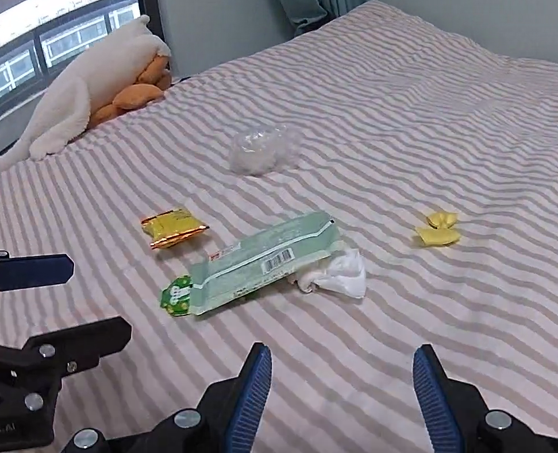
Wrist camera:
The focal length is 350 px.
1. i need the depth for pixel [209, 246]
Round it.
0.38 m
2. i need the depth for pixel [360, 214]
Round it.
0.39 m
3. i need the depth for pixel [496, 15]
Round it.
0.73 m
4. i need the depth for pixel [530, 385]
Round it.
0.18 m
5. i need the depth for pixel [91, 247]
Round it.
0.42 m
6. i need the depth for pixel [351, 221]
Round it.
0.38 m
